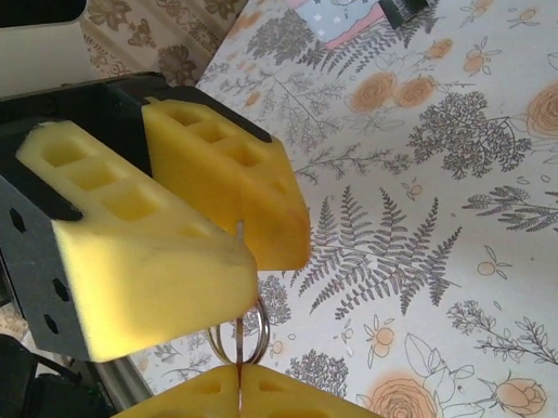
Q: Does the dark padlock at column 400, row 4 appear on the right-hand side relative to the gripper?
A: yes
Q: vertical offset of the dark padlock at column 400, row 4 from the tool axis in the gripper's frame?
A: up by 9.2 cm
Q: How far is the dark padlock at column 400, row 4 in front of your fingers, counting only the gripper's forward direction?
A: 33.0 cm
